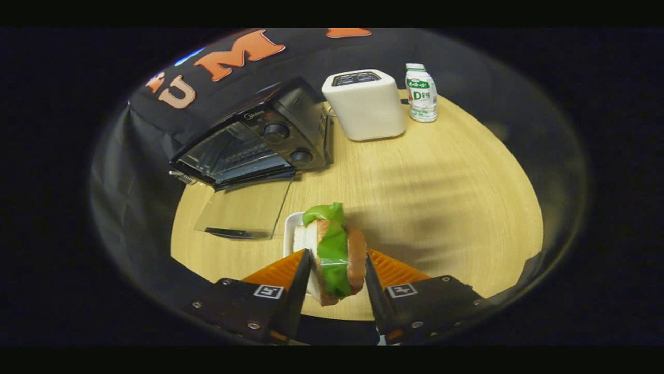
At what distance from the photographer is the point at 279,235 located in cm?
29.3

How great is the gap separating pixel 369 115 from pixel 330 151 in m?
0.112

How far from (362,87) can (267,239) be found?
34.3cm

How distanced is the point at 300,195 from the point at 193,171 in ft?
1.028

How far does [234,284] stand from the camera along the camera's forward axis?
0.068m

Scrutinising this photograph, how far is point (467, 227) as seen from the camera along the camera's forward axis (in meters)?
0.186

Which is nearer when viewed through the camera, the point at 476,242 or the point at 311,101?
the point at 476,242

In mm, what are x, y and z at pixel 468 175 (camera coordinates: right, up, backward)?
(216, 34, -218)

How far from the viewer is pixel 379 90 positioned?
0.203 m

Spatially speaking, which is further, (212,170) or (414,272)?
(212,170)

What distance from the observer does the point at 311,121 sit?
0.861ft

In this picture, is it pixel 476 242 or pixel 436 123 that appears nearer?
pixel 476 242

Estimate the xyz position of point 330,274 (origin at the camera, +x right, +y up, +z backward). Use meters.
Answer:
(-0.004, -0.067, -0.111)

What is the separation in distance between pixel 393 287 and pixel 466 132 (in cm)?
36.1

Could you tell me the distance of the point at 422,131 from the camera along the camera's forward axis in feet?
0.946

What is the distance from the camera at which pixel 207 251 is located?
34.9cm

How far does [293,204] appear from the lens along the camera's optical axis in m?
0.311

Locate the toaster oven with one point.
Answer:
(254,137)
